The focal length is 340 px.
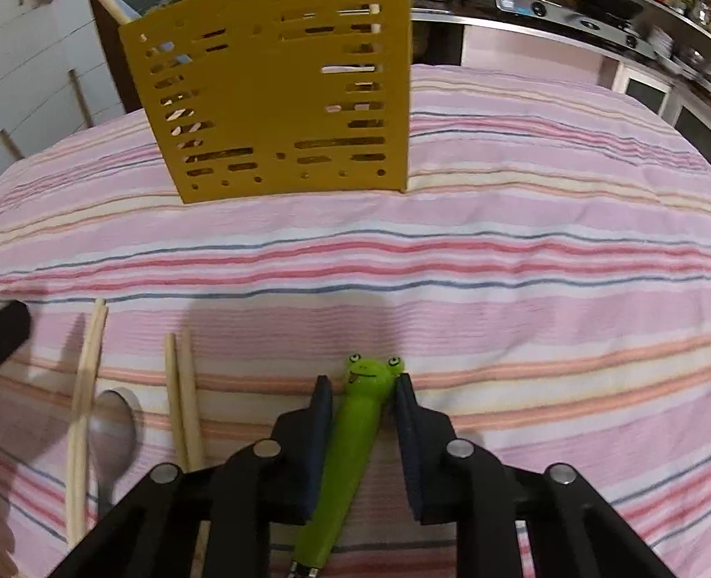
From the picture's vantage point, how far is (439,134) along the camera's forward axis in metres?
0.229

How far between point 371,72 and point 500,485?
16.9 cm

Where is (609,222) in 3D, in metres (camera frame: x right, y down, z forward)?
(0.159, -0.042, 0.169)

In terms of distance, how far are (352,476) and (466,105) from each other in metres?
0.286

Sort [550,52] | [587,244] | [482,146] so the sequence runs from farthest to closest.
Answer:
[550,52] → [482,146] → [587,244]

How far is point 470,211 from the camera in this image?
17.7 centimetres

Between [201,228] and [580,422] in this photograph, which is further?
[201,228]

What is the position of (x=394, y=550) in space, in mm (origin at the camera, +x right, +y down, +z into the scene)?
(13, 87, 89)

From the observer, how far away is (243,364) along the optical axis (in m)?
0.133

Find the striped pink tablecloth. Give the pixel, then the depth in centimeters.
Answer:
(527, 275), 15.0 centimeters

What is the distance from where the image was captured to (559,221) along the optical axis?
0.170m

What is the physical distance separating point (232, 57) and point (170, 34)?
3.8cm

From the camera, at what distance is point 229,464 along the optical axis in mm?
68

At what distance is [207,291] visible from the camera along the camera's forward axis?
156 mm

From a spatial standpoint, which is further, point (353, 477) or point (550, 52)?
point (550, 52)

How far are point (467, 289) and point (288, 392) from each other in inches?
3.45

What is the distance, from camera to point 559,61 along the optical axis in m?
0.767

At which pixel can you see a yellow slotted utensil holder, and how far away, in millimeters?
[281,91], 149 millimeters

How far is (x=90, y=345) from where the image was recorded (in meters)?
0.141
